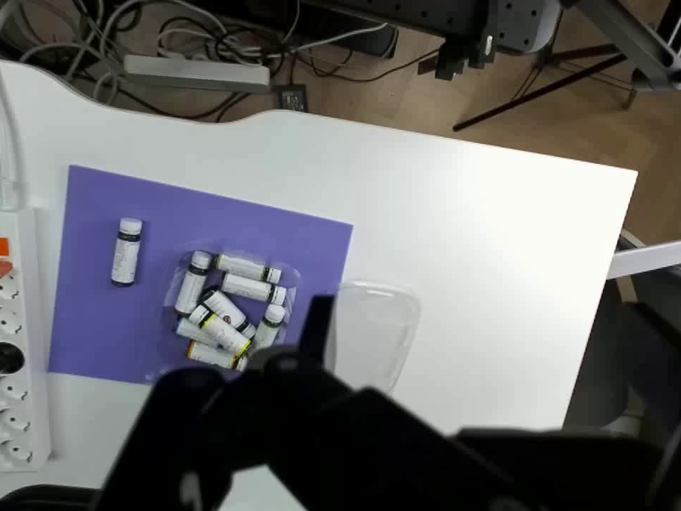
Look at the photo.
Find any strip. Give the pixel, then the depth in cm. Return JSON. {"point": [30, 320], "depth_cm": 61.9}
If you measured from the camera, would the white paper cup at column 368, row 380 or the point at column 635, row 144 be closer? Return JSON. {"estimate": null}
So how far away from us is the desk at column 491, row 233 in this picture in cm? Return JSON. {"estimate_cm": 67.2}
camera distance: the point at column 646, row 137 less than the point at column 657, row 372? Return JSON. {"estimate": false}
